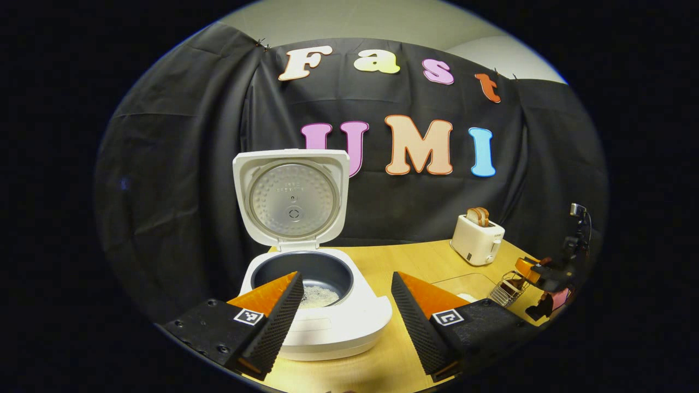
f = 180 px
Would the spot at pixel (317,133) be farther from the viewpoint than the spot at pixel (452,289)? Answer yes or no. -> Yes.
30 centimeters: is the spot at pixel (412,149) farther than that from the camera? Answer yes or no. -> Yes.
What is the true 3D distance from the spot at pixel (208,132) to the spot at pixel (317,133)? -> Around 47 centimeters.
Where along the depth axis is the spot at pixel (491,166), counting from the camera? -> Around 64 centimeters.
Straight-line distance, the spot at pixel (219,97) to the spot at pixel (491,166)? -> Around 129 centimeters.
